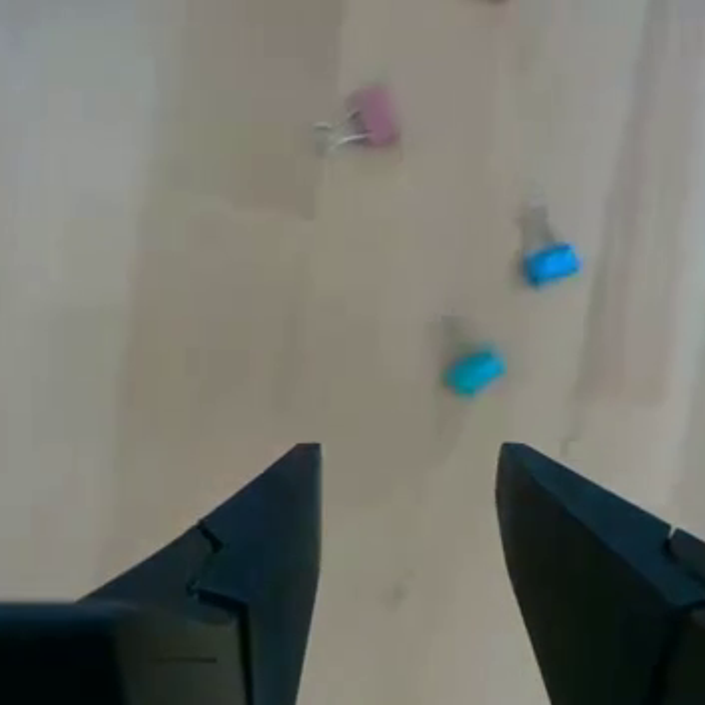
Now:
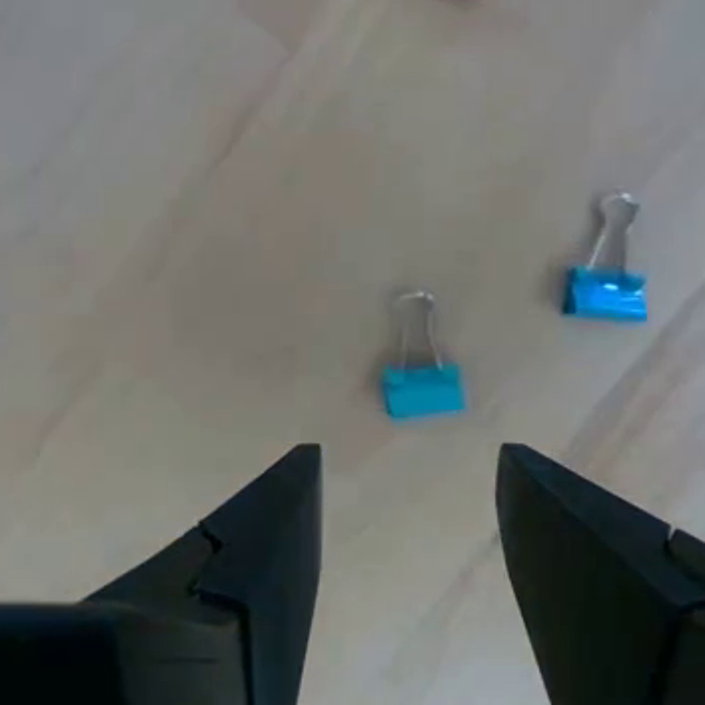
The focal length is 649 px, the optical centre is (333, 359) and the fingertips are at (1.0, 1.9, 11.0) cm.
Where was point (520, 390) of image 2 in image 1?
[531, 351]
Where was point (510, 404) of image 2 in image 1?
[529, 363]
